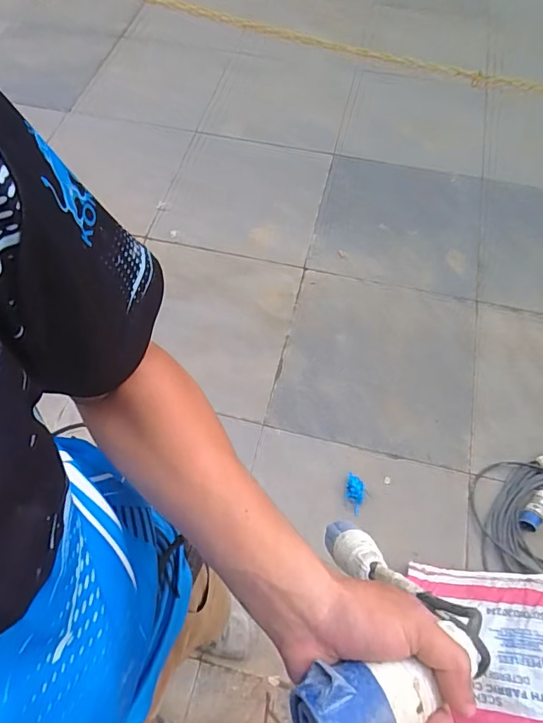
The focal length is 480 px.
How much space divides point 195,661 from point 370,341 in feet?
3.166

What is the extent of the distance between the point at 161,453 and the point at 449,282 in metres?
1.381

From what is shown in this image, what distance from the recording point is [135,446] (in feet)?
1.123

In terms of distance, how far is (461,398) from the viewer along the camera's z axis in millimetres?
1366

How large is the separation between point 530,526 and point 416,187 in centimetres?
113.5

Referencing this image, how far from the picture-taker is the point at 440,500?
4.158 feet

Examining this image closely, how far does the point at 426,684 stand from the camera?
28.6cm

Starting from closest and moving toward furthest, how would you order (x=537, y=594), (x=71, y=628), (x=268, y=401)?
(x=71, y=628)
(x=537, y=594)
(x=268, y=401)

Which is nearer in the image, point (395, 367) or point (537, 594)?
point (537, 594)

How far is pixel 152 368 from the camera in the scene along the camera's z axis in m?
0.358

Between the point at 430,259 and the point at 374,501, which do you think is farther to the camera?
the point at 430,259

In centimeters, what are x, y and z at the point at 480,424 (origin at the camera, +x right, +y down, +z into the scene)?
(58.2, 17.3, 133.3)

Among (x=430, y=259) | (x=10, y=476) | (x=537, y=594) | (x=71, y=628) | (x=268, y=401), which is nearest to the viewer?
(x=10, y=476)

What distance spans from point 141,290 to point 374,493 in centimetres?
109.7

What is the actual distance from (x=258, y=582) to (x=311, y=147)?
1766 mm

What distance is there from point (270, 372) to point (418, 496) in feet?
1.743

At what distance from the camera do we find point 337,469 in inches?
51.62

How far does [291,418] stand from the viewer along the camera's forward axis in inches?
54.20

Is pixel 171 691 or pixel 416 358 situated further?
pixel 416 358

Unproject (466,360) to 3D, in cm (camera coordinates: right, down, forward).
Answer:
(57.9, -0.5, 141.4)

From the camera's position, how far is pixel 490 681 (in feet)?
3.163

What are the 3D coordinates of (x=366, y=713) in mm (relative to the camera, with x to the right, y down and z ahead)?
(51, 189, 265)

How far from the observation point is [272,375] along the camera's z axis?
4.692 ft
